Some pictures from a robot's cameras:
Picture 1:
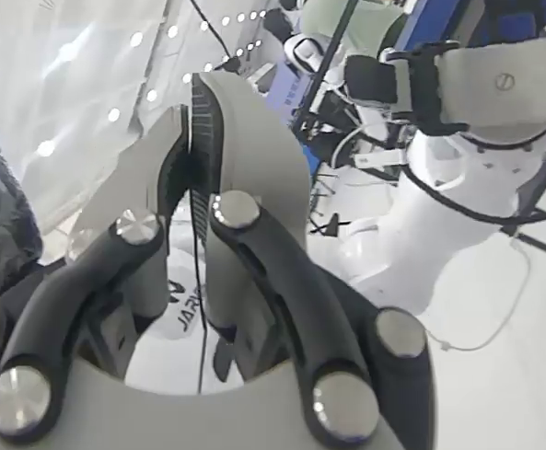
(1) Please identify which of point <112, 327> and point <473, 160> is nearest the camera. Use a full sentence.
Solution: Point <112, 327> and point <473, 160> differ in depth, and the closer of them is point <112, 327>.
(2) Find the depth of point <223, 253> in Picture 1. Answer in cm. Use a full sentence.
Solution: The photo places point <223, 253> in Picture 1 at a depth of 9.4 centimeters.
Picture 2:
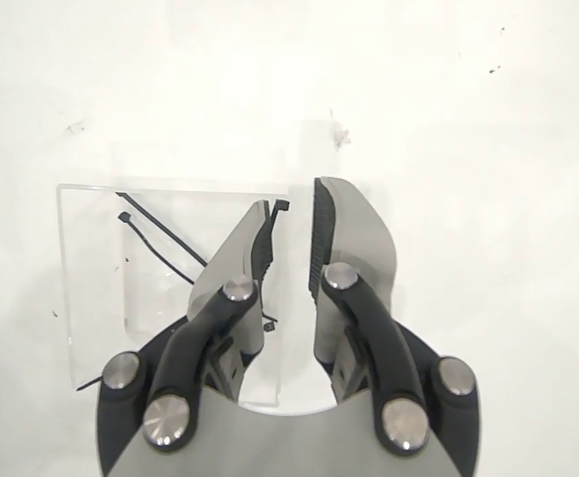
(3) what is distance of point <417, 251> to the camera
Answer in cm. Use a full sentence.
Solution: Point <417, 251> appears at a camera distance of 16.7 centimeters.
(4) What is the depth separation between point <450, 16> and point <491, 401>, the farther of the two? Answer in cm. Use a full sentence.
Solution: From the camera, point <491, 401> is more distant than point <450, 16> by 4.9 centimeters.
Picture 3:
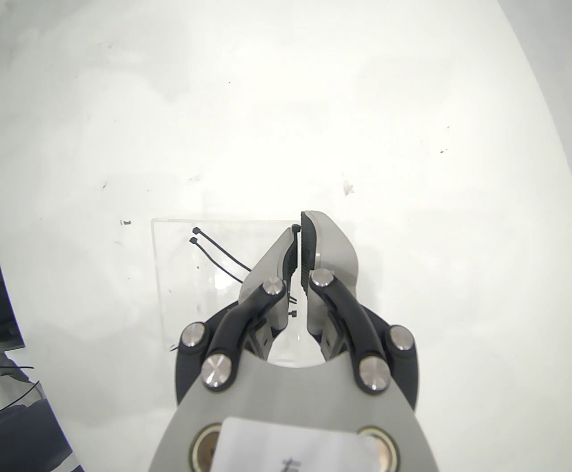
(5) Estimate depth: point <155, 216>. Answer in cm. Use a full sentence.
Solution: The camera's distance to point <155, 216> comes out to 18.9 centimeters.
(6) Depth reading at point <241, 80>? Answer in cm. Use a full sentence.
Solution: Along the camera's viewing axis, point <241, 80> is 17.9 centimeters out.
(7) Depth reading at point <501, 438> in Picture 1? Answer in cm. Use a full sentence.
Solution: Seen from the camera, point <501, 438> in Picture 1 lies at a depth of 190.8 centimeters.
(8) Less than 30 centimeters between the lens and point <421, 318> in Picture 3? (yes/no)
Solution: Yes.
